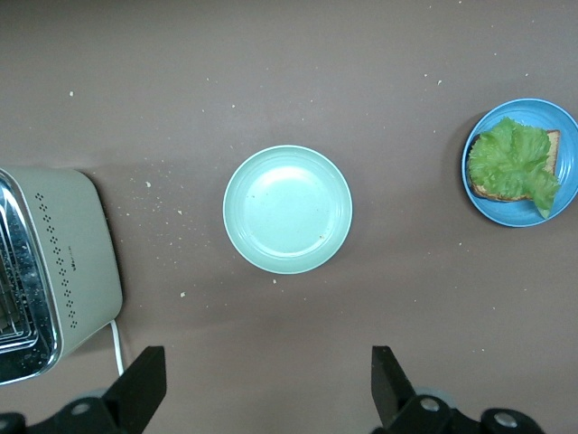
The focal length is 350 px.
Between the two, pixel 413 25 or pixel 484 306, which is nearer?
pixel 413 25

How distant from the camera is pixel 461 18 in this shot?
1.769 ft

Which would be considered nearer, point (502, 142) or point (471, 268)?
point (502, 142)

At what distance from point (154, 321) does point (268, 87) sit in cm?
41.9

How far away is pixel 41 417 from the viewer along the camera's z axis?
0.582 meters

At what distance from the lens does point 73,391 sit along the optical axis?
58.0 cm

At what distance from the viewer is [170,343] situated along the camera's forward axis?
0.578m

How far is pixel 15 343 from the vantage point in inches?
15.23

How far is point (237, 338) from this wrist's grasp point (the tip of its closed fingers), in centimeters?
44.5

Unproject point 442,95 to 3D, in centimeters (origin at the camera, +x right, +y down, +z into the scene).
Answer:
(23.9, -19.9, 55.1)

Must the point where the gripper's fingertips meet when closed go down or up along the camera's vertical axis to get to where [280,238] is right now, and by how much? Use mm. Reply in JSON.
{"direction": "up", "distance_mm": 35}

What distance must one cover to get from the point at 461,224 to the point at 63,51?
2.226 ft

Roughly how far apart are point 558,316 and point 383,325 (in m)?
0.304

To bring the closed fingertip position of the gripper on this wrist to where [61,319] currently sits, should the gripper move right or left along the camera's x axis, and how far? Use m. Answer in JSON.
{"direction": "left", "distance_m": 0.255}

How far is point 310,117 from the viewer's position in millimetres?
547

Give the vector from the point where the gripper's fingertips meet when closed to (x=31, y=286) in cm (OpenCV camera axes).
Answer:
(-27.6, 0.9, 21.7)

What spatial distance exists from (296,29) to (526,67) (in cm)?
37.0

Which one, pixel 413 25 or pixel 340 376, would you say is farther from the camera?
pixel 340 376

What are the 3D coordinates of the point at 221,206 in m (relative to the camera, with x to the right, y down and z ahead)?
(-0.112, -0.023, 0.558)

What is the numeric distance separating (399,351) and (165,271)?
412 mm

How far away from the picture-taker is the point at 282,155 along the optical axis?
53.8 centimetres

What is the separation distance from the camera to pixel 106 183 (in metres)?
0.548

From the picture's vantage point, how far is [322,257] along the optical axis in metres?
0.554

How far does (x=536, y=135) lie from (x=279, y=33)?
0.415 meters

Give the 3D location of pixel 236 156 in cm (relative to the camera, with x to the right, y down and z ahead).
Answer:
(-8.7, -10.1, 55.0)
